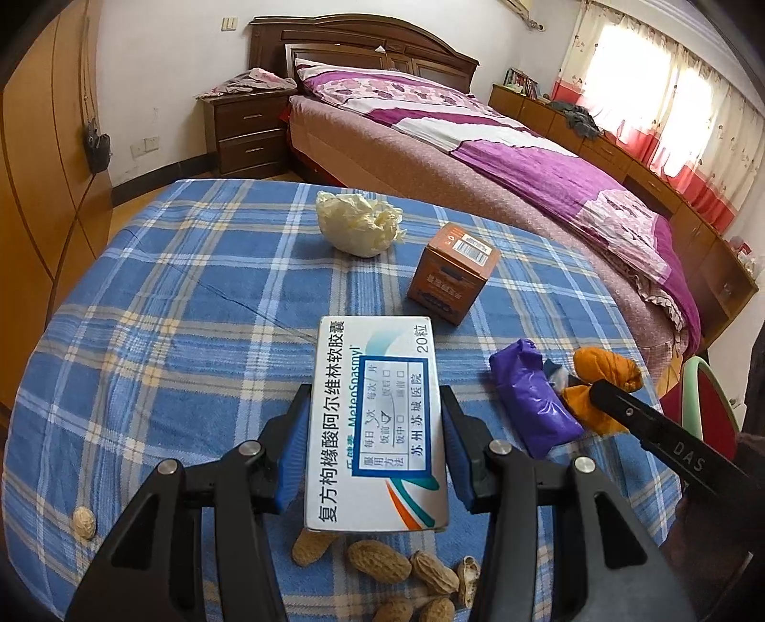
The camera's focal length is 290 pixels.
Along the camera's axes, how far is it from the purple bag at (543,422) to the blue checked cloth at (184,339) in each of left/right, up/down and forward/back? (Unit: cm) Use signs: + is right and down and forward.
(-21.7, -4.7, 1.1)
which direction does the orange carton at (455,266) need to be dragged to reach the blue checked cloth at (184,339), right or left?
left
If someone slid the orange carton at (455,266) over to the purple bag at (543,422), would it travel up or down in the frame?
down
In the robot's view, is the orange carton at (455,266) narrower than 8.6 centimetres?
Yes.
